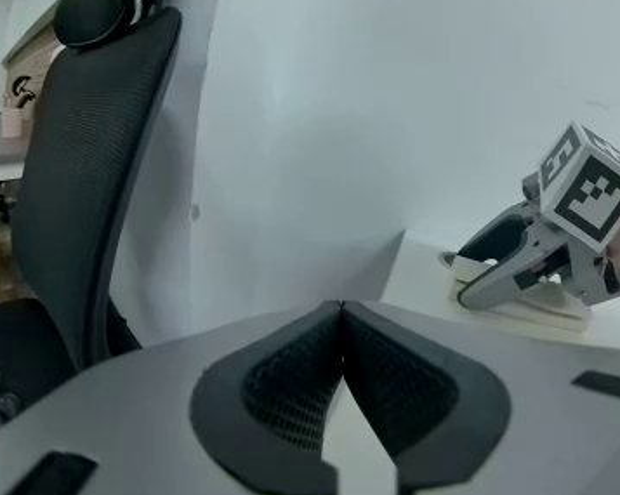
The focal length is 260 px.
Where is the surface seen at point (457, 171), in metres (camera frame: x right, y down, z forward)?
(0.239, -0.115, 0.370)

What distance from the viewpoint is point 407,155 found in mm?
396

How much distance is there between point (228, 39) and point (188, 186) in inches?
9.07

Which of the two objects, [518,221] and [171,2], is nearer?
[518,221]

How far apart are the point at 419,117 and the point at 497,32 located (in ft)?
0.640

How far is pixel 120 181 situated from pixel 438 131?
0.428 metres

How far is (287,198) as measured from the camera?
53.3 cm

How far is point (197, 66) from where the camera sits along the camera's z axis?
0.990ft

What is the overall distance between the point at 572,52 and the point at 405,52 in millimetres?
282

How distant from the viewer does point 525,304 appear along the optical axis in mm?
207

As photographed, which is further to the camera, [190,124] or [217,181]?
[217,181]

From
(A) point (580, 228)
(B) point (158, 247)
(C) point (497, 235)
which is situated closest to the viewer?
(A) point (580, 228)

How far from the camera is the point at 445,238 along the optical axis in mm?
423

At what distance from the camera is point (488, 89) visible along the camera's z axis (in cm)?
29.6

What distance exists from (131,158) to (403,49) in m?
0.416

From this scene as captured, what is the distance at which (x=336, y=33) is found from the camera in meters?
0.361

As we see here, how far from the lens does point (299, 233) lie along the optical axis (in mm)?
551

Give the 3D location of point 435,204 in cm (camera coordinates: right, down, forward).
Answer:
(21.0, -6.6, 40.8)

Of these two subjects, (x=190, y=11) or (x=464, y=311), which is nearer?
(x=464, y=311)

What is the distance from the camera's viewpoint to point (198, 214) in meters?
0.406

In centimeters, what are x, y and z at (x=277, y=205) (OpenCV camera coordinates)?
(-7.0, -8.6, 55.0)

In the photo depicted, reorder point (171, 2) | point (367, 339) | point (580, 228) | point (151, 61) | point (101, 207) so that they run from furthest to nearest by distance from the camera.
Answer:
point (171, 2)
point (101, 207)
point (151, 61)
point (580, 228)
point (367, 339)

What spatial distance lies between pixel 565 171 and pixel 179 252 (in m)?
0.507
